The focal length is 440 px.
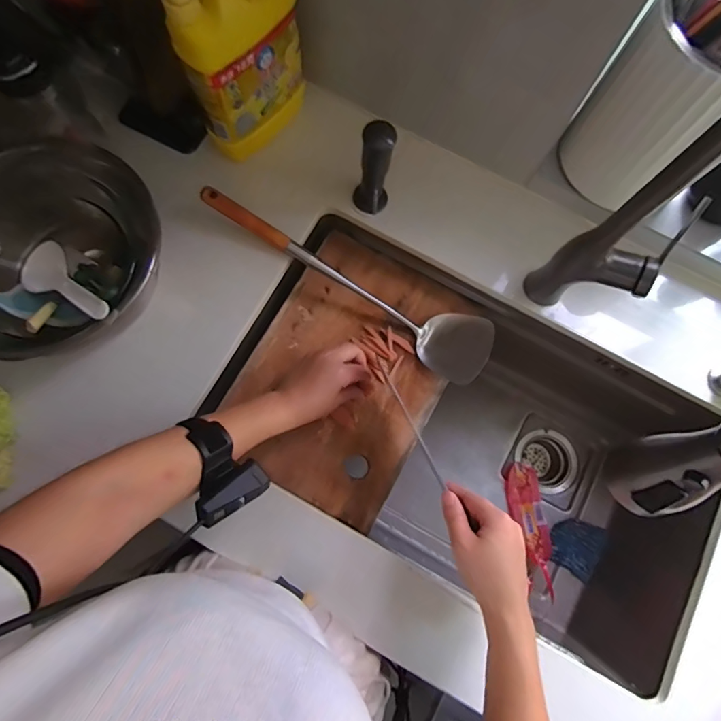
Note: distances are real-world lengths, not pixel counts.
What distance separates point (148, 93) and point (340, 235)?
0.297 meters

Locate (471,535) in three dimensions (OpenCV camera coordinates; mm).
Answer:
(105, 165, 418)

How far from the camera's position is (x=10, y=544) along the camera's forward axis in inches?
10.84

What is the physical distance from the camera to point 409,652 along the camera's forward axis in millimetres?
500

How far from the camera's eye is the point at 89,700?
0.198 meters

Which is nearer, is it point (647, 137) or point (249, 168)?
point (647, 137)

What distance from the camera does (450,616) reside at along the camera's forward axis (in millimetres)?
492

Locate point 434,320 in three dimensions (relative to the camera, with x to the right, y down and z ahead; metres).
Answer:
(0.101, -0.056, 0.609)

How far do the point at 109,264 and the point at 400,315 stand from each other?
0.372 meters

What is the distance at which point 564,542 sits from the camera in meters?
0.703

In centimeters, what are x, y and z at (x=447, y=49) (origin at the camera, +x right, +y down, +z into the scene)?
(11.4, -41.1, 58.6)

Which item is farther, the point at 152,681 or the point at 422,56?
the point at 422,56

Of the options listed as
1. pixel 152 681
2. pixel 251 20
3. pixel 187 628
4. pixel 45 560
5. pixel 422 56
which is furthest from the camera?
pixel 422 56

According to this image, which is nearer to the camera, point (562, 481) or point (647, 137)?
point (647, 137)

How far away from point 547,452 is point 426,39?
2.181 ft

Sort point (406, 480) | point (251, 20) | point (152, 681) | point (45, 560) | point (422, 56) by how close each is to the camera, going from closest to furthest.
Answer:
point (152, 681), point (45, 560), point (251, 20), point (422, 56), point (406, 480)

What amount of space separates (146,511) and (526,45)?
697 mm

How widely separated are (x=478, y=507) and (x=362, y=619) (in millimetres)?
190

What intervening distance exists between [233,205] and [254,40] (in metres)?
0.174

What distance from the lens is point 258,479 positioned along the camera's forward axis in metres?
0.438

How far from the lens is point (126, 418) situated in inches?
22.92

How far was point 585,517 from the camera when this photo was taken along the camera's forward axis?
0.715 meters

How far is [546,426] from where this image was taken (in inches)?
29.95
